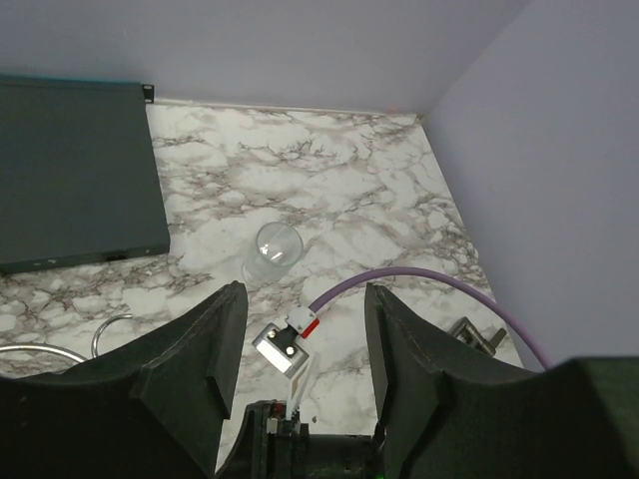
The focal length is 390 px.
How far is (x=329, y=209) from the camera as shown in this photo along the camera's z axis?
29.00 inches

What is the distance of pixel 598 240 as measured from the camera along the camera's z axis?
0.657 meters

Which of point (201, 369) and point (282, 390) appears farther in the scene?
point (282, 390)

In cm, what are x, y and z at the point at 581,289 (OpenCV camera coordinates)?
(46.1, 8.1, 69.0)

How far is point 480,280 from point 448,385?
0.821 m

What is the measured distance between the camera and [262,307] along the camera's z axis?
607 mm

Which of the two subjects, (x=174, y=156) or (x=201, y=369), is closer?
(x=201, y=369)

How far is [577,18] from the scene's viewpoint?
65.0 cm

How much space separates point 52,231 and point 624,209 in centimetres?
83.8

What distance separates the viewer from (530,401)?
0.041 meters

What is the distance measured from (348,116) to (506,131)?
12.90 inches

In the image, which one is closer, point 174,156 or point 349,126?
point 174,156

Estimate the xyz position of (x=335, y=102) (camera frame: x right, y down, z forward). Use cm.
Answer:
(2.8, -30.3, 83.2)

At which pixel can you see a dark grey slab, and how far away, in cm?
[70,170], 53.1 cm

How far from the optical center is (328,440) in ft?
0.906

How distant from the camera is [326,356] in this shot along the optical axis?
2.026ft

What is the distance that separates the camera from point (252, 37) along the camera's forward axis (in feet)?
2.051

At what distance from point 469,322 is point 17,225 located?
28.37 inches
